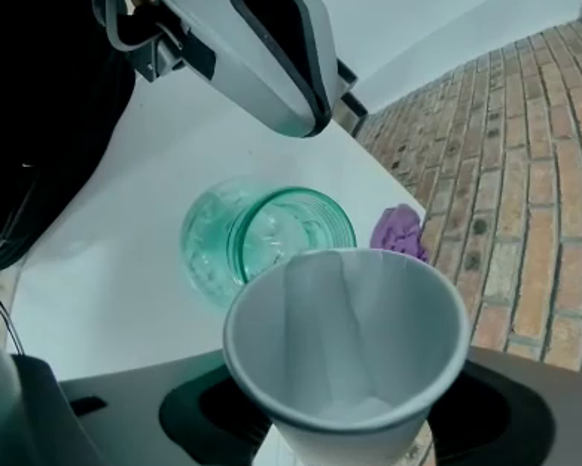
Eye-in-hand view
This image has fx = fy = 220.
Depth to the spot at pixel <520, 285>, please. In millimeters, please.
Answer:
229 mm
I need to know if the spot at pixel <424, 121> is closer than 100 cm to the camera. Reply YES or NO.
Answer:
YES
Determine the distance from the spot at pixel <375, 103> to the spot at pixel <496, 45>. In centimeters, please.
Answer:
78 cm
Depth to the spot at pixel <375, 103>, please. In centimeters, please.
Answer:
122 cm
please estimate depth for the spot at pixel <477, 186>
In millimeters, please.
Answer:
383 mm
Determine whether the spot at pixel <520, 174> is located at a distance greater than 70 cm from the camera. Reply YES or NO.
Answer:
NO
